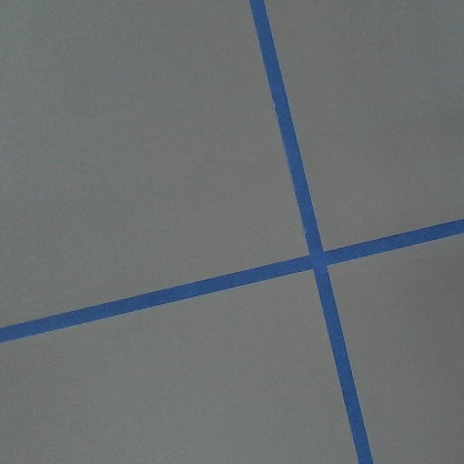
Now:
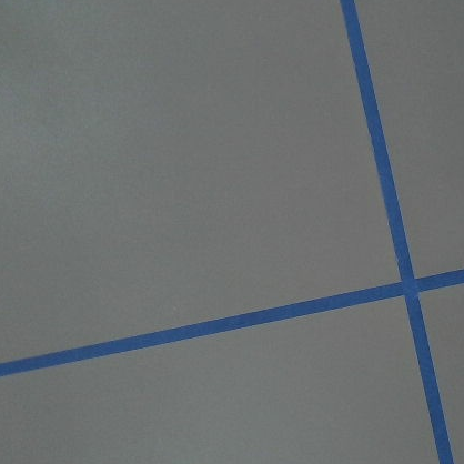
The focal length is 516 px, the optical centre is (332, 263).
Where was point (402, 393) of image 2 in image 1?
[313, 370]
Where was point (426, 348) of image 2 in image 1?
[337, 322]
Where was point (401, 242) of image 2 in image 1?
[308, 214]
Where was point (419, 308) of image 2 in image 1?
[328, 281]
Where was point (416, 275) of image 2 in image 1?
[325, 248]
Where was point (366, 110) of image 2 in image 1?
[269, 79]
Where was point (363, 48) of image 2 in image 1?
[264, 16]
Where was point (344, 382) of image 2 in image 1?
[254, 361]
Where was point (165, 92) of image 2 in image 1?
[56, 61]
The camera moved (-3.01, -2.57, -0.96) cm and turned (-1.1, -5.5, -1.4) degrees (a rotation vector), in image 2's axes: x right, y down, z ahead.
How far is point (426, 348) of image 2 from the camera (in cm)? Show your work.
Same point in image 1: (337, 322)
Lens distortion: small
Corrected for the turn = (337, 322) rotated by (1.1, 5.5, 1.4) degrees = (385, 313)
Disparity in x = 385 - 426 = -41 px
Pixels from centre = 385 - 332 = 53 px
Depth = (focal length × move right - pixels from centre × move ahead) / disparity = (516 × (-3.01) - 53 × (-0.96)) / (-41) = (-1553.16 - (-50.88)) / (-41) = -1502.28 / (-41) = 36.6 cm
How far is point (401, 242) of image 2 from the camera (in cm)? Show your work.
Same point in image 1: (308, 214)
Lens distortion: small
Corrected for the turn = (308, 214) rotated by (1.1, 5.5, 1.4) degrees = (359, 204)
Disparity in x = 359 - 401 = -42 px
Pixels from centre = 359 - 332 = 27 px
Depth = (focal length × move right - pixels from centre × move ahead) / disparity = (516 × (-3.01) - 27 × (-0.96)) / (-42) = (-1553.16 - (-25.92)) / (-42) = -1527.24 / (-42) = 36.4 cm
